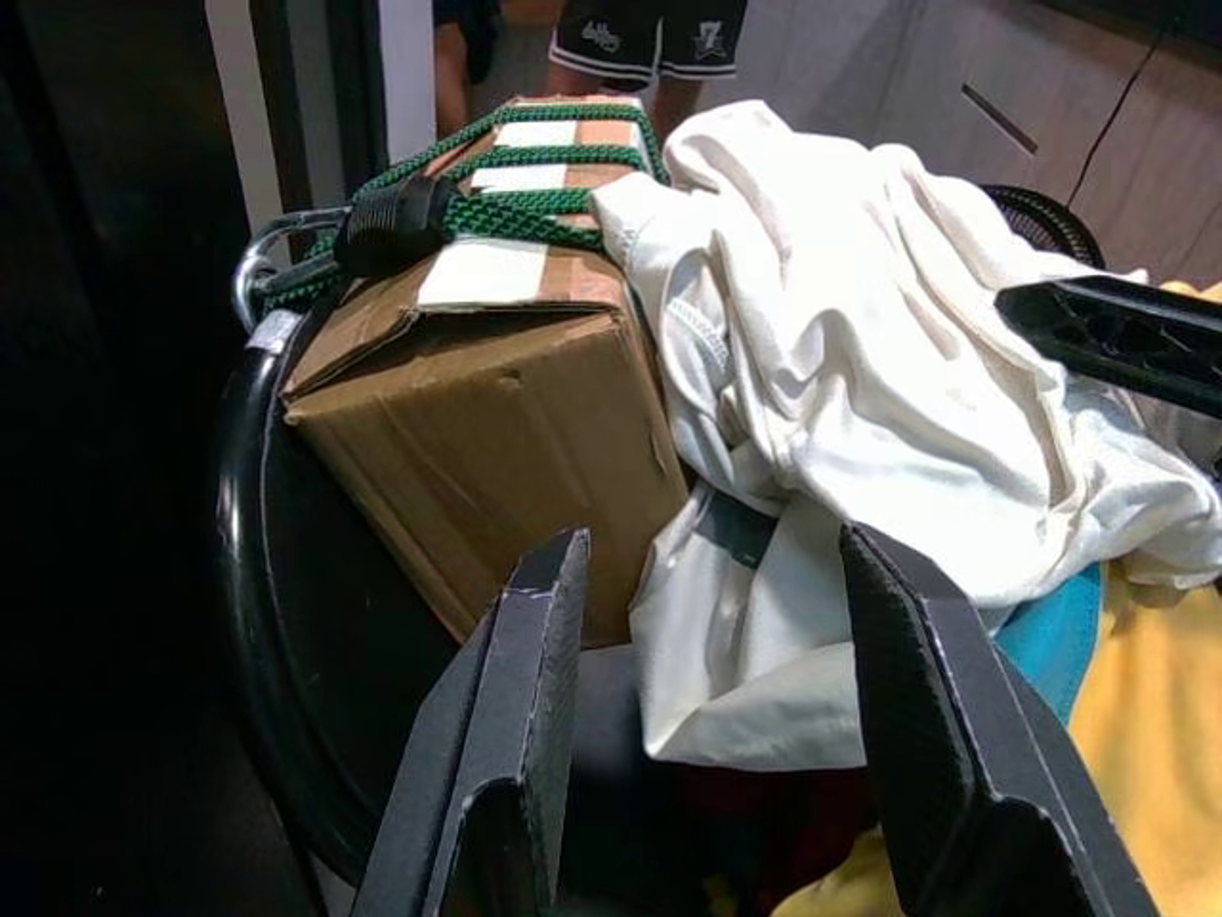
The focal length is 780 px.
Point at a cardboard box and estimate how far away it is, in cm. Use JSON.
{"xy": [480, 409], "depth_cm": 22.7}
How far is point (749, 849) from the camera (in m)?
0.313
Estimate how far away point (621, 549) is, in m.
0.264
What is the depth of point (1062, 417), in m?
0.204
